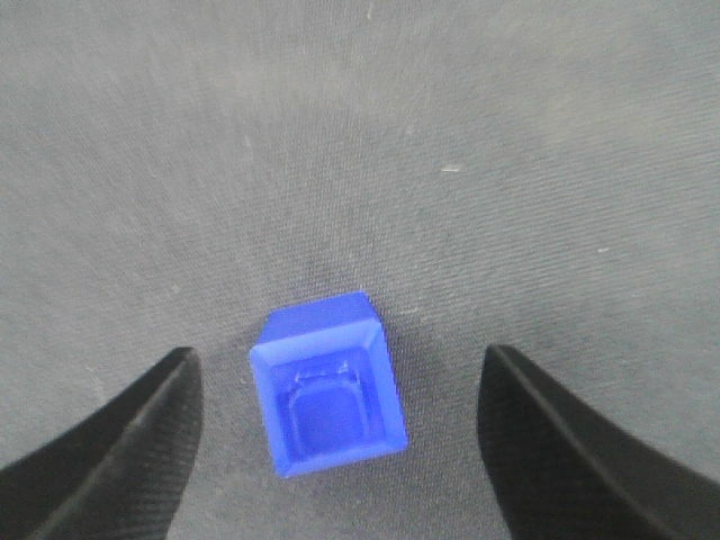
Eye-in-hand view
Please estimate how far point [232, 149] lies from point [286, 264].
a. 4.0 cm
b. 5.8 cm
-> b. 5.8 cm
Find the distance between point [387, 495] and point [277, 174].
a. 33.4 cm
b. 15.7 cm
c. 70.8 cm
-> b. 15.7 cm
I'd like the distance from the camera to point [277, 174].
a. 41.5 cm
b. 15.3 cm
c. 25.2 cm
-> c. 25.2 cm
